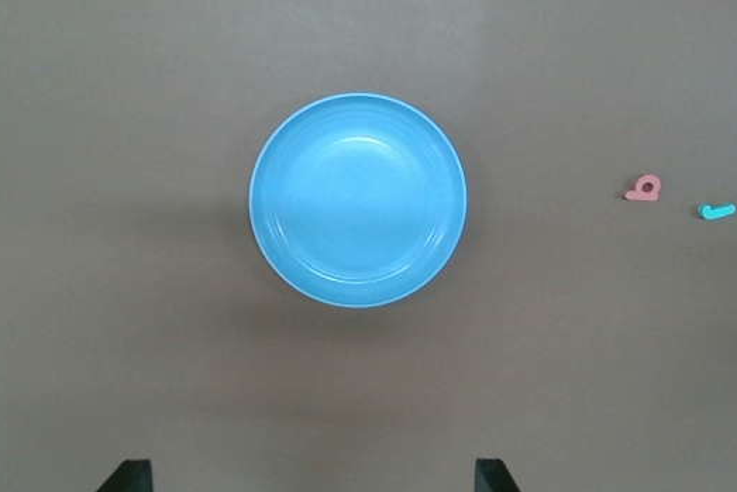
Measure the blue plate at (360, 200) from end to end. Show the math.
Actual size ≈ 19.6 cm
Endpoints: (250, 200), (465, 200)
Size in pixels = 465 - 250 = 215 px
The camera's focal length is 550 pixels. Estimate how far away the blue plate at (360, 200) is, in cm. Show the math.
Distance = focal length × actual size / size in pixels = 550 × 19.6 / 215 = 50.1 cm
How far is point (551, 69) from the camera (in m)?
0.494
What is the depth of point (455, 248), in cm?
53.7
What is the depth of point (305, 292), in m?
0.519
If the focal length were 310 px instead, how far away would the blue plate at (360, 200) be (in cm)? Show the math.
Distance = focal length × actual size / size in pixels = 310 × 19.6 / 215 = 28.3 cm
